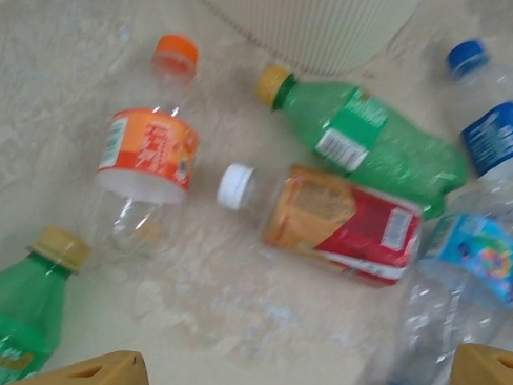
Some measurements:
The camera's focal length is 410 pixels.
Is the green bottle at column 367, row 143 still farther away than 41 cm along the line the tool tip is pointing? True or false?
false
Estimate how far the green bottle at column 367, row 143 sits to the left or right of the gripper tips.
right: 4.8 cm
Along the viewing direction, how far away is the blue-capped bottle at column 491, row 109?
~30.9 cm
Relative to the hand, does the blue-capped bottle at column 491, row 109 fall on the left or right?
right
